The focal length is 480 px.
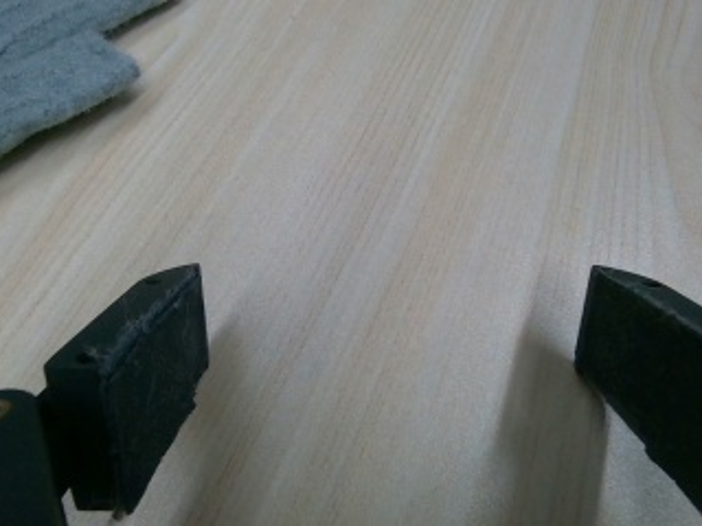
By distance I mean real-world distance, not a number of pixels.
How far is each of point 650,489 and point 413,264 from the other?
0.07 meters

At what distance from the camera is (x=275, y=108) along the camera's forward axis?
5.49 inches

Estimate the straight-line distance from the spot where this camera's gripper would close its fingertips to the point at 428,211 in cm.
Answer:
2.5

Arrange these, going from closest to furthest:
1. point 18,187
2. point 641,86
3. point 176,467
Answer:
point 176,467
point 18,187
point 641,86

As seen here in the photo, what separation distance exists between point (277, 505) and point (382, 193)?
7.7 centimetres

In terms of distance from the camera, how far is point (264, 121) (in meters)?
0.14

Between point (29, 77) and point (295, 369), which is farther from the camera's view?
point (29, 77)

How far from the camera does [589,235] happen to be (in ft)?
0.40

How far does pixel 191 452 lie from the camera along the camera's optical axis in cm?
9.5

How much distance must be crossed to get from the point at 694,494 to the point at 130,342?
8.2 cm

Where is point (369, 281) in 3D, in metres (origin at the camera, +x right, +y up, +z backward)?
(0.004, -0.004, -0.114)

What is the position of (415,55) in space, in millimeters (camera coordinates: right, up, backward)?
(21, 66, -151)

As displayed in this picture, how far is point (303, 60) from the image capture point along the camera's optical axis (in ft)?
0.49

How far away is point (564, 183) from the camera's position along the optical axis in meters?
0.13

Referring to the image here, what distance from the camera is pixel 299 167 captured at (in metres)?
0.13

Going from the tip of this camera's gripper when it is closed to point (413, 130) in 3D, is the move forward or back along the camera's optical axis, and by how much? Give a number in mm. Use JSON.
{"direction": "forward", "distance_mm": 22}

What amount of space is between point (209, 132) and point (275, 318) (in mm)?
60

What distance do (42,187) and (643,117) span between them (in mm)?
170

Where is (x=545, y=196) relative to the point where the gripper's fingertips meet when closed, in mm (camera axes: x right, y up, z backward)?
(42, 25, -12)

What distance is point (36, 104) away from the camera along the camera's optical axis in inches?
4.85

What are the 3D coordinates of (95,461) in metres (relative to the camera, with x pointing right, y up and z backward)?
(-0.033, -0.026, -0.062)

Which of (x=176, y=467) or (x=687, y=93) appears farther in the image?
(x=687, y=93)

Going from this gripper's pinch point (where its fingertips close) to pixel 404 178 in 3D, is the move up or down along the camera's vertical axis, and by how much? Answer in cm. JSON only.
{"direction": "up", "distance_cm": 3.0}

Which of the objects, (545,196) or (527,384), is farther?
(545,196)

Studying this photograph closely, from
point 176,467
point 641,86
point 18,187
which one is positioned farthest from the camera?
point 641,86

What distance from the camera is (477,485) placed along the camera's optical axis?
93 mm

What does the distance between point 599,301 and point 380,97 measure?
0.287 feet
